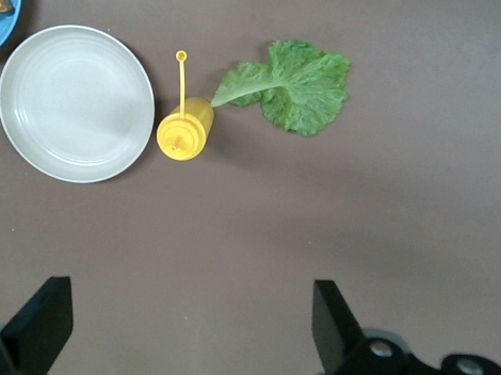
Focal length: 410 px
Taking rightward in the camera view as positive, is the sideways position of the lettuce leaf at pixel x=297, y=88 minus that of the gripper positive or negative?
positive
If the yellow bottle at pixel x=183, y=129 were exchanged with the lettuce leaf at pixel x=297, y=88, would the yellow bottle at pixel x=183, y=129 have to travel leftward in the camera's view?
no
